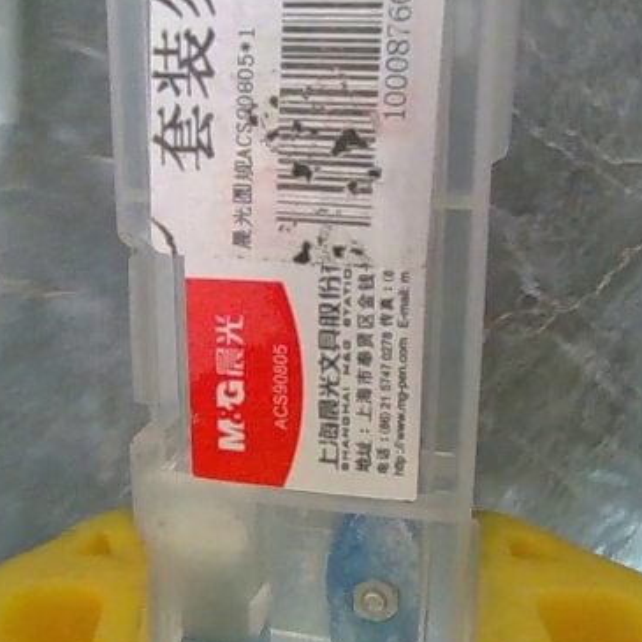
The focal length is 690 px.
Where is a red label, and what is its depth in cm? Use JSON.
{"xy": [247, 357], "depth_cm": 7.3}
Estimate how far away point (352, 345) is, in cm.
7.0
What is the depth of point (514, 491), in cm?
11.3
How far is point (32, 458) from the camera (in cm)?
13.6
